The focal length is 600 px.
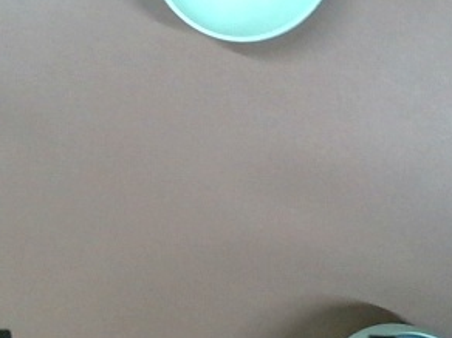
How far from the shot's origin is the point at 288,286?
530 millimetres

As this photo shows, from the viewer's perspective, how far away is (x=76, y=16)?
0.476 metres

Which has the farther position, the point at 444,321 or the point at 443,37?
the point at 444,321

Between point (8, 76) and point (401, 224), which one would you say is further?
point (401, 224)

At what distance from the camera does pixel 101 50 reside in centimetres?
48.2

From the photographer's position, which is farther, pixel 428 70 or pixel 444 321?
pixel 444 321

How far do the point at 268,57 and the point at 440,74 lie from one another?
14.5 centimetres

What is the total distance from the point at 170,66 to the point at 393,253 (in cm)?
25.2

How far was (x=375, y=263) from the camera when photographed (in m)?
0.529

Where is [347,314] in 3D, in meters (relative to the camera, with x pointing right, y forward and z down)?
(0.108, 0.538, 0.129)

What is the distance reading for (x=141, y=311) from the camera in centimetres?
52.9

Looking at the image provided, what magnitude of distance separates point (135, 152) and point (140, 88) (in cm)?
5.3

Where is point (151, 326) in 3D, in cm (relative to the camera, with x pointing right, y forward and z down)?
(-6.6, 53.3, 13.8)

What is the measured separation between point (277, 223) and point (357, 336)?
0.116 metres

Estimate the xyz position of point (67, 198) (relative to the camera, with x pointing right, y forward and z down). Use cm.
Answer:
(-13.3, 50.6, 2.4)

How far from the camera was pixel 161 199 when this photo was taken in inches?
20.06

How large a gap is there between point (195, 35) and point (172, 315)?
9.59 inches

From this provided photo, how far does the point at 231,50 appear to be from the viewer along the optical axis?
48.6 centimetres

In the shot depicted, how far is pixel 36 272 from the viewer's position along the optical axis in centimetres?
51.8

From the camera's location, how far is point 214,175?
50.7cm

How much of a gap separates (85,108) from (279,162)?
16.7 centimetres
